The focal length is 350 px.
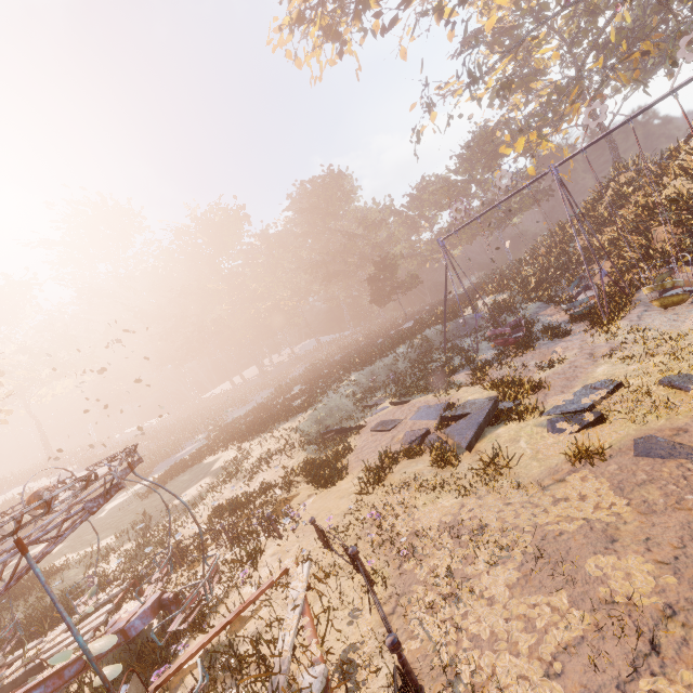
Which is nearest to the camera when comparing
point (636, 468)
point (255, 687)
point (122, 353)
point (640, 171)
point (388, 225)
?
point (255, 687)

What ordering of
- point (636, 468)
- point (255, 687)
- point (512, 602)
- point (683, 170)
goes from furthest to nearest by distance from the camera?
point (683, 170) → point (636, 468) → point (255, 687) → point (512, 602)

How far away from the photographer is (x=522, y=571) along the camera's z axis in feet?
15.8

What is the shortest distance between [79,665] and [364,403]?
15022 millimetres

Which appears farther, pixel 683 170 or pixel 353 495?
pixel 683 170

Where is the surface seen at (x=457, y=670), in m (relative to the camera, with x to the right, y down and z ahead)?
(1.27, 3.70, 3.96)

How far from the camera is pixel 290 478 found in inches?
520

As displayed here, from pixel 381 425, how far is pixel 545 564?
32.7ft

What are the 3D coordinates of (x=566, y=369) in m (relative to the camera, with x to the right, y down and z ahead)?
(6.95, 0.73, 10.93)

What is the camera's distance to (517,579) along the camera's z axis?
15.5 feet

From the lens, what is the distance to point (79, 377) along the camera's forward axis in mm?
74750

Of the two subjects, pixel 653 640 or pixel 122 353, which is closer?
pixel 653 640

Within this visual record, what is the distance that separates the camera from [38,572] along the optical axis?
9.78 ft

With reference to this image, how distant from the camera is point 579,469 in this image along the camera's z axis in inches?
259

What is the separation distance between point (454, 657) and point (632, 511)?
3.42m

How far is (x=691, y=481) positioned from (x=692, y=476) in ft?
0.31

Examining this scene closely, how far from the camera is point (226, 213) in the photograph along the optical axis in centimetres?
6738

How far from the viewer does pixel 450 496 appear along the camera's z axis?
7273 mm

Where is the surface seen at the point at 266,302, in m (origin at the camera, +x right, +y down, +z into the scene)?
(-16.38, -9.03, 71.31)

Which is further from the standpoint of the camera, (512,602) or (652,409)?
(652,409)

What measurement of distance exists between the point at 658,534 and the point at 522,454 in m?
3.02

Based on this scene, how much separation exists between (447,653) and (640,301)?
47.3ft

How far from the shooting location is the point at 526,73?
114ft
